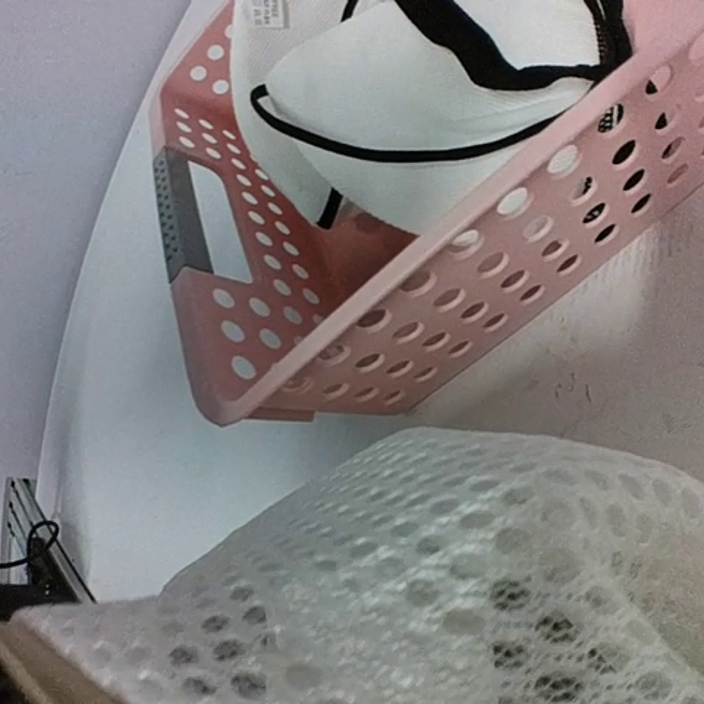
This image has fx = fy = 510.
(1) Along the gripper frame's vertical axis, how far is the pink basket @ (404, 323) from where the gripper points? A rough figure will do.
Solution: up 37 mm
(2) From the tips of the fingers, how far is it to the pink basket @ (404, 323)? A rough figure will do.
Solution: 70 mm
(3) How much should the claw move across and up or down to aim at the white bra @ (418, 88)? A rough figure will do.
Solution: right 15 mm; up 101 mm
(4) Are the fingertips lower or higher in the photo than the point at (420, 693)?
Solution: higher
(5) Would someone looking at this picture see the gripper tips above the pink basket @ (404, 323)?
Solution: no
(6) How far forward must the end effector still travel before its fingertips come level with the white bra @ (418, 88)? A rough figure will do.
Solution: 139 mm
